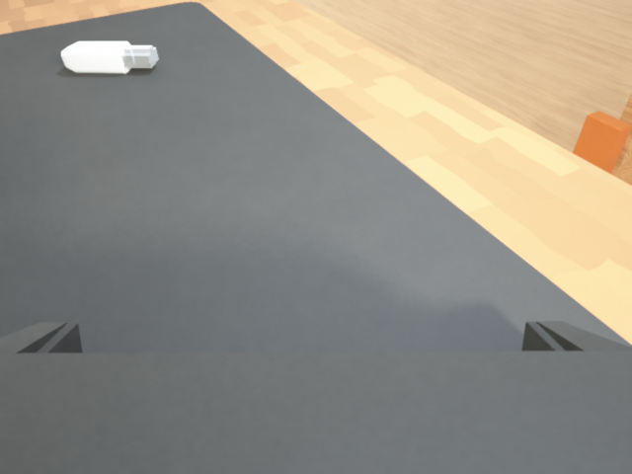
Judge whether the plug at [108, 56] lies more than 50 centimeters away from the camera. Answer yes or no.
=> no
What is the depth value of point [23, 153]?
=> The camera is 19.3 centimeters from point [23, 153].
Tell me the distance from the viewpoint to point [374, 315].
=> Approximately 12.4 centimeters.
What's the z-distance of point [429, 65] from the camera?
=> The depth is 254.5 centimeters.
